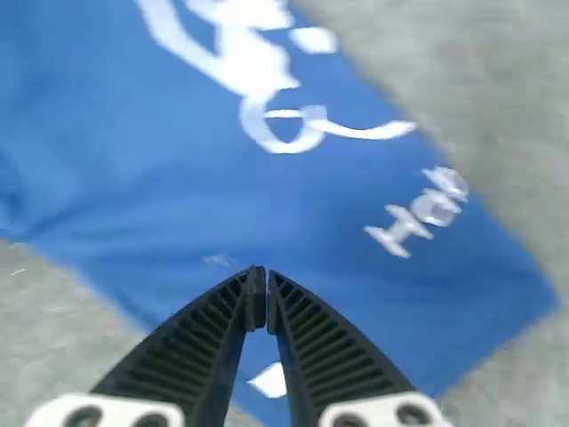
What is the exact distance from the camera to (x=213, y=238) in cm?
18.1

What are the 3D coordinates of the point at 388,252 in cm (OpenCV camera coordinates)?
(4.6, 1.8, 19.3)

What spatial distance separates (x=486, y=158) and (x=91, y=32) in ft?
0.585

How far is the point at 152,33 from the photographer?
0.524 feet

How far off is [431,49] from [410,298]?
11.6cm

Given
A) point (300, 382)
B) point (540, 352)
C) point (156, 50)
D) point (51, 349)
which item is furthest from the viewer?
point (540, 352)

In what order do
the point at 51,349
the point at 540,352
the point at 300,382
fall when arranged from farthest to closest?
1. the point at 540,352
2. the point at 51,349
3. the point at 300,382

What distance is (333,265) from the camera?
191 mm

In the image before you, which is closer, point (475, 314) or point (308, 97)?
point (308, 97)

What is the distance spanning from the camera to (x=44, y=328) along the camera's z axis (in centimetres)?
18.1

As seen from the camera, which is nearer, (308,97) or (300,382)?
(300,382)

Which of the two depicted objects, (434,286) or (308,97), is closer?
(308,97)

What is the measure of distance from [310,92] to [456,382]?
0.168m

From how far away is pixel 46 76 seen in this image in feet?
0.519

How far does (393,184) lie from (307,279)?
6.0 centimetres

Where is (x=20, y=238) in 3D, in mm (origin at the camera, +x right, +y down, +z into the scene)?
(-115, 11, 170)

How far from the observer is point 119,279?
0.180 metres

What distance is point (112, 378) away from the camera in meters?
0.081

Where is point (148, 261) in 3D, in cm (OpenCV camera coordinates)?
(-6.4, 2.1, 17.9)

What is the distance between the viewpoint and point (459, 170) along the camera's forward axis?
18.8 centimetres

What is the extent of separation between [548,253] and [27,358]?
0.255 meters

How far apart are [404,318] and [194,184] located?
12.2 cm

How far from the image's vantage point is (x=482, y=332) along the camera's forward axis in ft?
0.686
